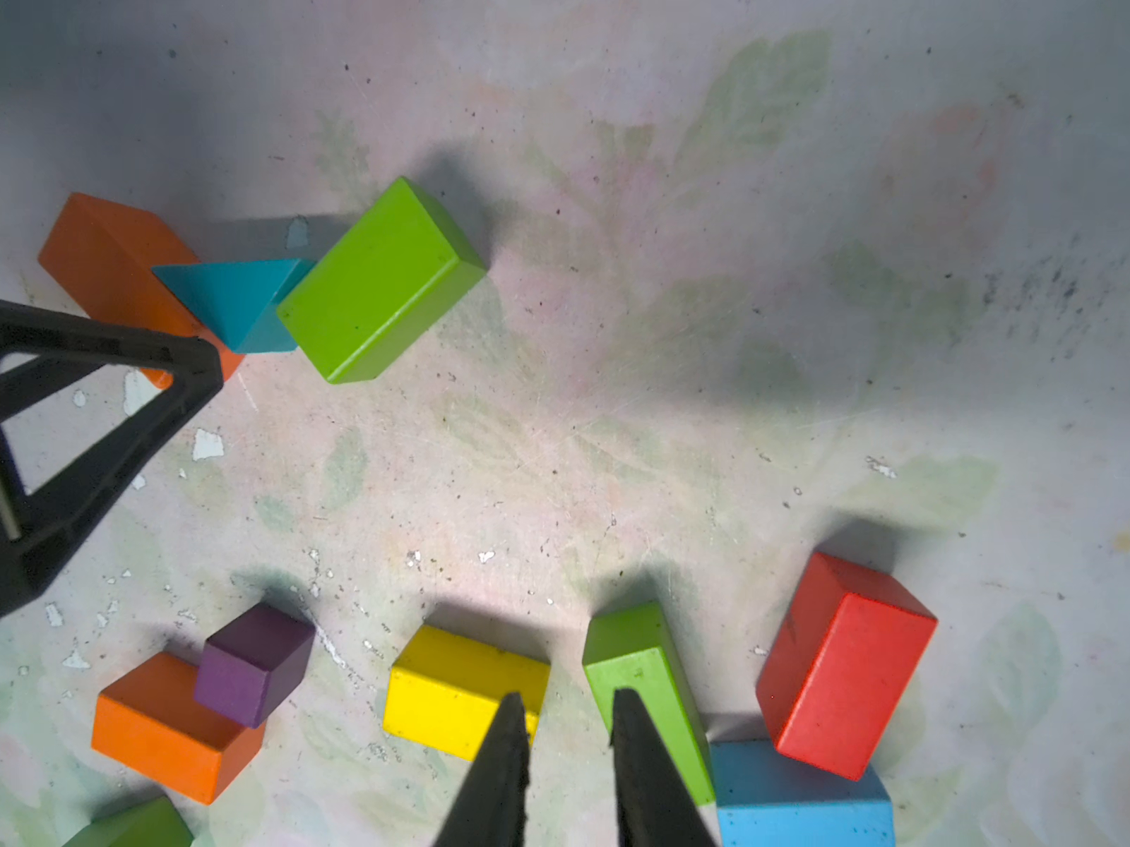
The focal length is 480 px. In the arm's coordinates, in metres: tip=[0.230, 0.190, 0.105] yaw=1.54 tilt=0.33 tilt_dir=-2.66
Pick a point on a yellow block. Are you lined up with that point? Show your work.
Yellow block: pixel (451, 677)
Spot straight below the gripper: (597, 526)
Gap right in the picture: about -0.052 m
Gap up in the picture: about -0.051 m
Picture right, in the arm's axes = (cos(yaw), sin(yaw)) = (cos(1.54), sin(1.54)) = (0.031, 1.000)
Picture up, in the arm's axes = (-sin(yaw), cos(yaw)) = (-1.000, 0.031)
Move = gap right * picture right + gap up * picture up = -0.052 * (0.031, 1.000) + (-0.051) * (-1.000, 0.031) = (0.049, -0.054) m
Target = tip + move = (0.230, 0.190) + (0.049, -0.054) = (0.279, 0.136) m
Distance to move = sqrt(0.049^2 + (-0.054)^2) = 0.073 m
Lined up (within 0.02 m)? 0.073 >= 0.02, so no
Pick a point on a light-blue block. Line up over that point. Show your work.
Light-blue block: pixel (781, 801)
Spot straight below the gripper: (597, 526)
Gap right in the picture: about 0.069 m
Gap up in the picture: about -0.081 m
Picture right, in the arm's axes = (cos(yaw), sin(yaw)) = (cos(1.54), sin(1.54)) = (0.031, 1.000)
Picture up, in the arm's axes = (-sin(yaw), cos(yaw)) = (-1.000, 0.031)
Move = gap right * picture right + gap up * picture up = 0.069 * (0.031, 1.000) + (-0.081) * (-1.000, 0.031) = (0.083, 0.066) m
Target = tip + move = (0.230, 0.190) + (0.083, 0.066) = (0.313, 0.256) m
Distance to move = sqrt(0.083^2 + 0.066^2) = 0.106 m
Lined up before moving (within 0.02 m)? 0.106 >= 0.02, so no
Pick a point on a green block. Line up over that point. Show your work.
Green block: pixel (405, 266)
Spot straight below the gripper: (597, 526)
Gap right in the picture: about -0.060 m
Gap up in the picture: about 0.088 m
Picture right, in the arm's axes = (cos(yaw), sin(yaw)) = (cos(1.54), sin(1.54)) = (0.031, 1.000)
Picture up, in the arm's axes = (-sin(yaw), cos(yaw)) = (-1.000, 0.031)
Move = gap right * picture right + gap up * picture up = -0.060 * (0.031, 1.000) + 0.088 * (-1.000, 0.031) = (-0.090, -0.057) m
Target = tip + move = (0.230, 0.190) + (-0.090, -0.057) = (0.140, 0.133) m
Distance to move = sqrt((-0.090)^2 + (-0.057)^2) = 0.107 m
Lined up before moving (within 0.02 m)? 0.107 >= 0.02, so no
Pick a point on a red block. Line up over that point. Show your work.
Red block: pixel (857, 630)
Spot straight below the gripper: (597, 526)
Gap right in the picture: about 0.085 m
Gap up in the picture: about -0.015 m
Picture right, in the arm's axes = (cos(yaw), sin(yaw)) = (cos(1.54), sin(1.54)) = (0.031, 1.000)
Picture up, in the arm's axes = (-sin(yaw), cos(yaw)) = (-1.000, 0.031)
Move = gap right * picture right + gap up * picture up = 0.085 * (0.031, 1.000) + (-0.015) * (-1.000, 0.031) = (0.018, 0.085) m
Target = tip + move = (0.230, 0.190) + (0.018, 0.085) = (0.248, 0.275) m
Distance to move = sqrt(0.018^2 + 0.085^2) = 0.087 m
Lined up before moving (within 0.02 m)? 0.087 >= 0.02, so no
